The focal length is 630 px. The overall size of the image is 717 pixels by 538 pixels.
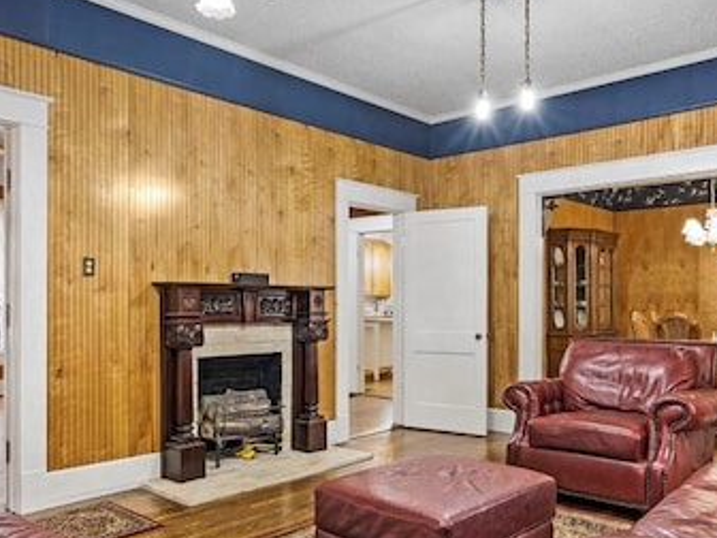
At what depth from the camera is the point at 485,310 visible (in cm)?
567

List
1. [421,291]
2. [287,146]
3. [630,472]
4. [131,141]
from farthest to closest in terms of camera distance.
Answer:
1. [421,291]
2. [287,146]
3. [131,141]
4. [630,472]

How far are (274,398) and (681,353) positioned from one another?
9.46 feet

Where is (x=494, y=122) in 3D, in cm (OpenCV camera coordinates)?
(126, -136, 603)

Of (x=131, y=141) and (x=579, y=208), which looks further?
(x=579, y=208)

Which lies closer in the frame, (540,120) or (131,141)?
(131,141)

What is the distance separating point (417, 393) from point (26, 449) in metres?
3.48

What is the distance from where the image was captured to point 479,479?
2558mm

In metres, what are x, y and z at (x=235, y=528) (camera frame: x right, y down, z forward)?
(-0.64, 1.36, 3.25)

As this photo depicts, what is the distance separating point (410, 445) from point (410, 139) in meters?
2.92

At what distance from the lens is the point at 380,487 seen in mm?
2454

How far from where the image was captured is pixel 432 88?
5628mm

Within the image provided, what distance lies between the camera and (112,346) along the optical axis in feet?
12.9

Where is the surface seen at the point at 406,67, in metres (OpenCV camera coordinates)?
(0.38, -1.60, 5.14)

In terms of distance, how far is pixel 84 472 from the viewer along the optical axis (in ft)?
12.2

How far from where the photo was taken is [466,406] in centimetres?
565

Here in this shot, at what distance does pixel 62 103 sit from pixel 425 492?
3.04m

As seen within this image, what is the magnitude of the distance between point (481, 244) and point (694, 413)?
258cm

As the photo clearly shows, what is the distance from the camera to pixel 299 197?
17.0ft

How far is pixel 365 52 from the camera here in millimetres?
4846

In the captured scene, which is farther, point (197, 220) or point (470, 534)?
point (197, 220)

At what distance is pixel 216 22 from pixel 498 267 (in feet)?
10.6

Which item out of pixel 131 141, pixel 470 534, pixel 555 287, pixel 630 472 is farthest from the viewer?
pixel 555 287
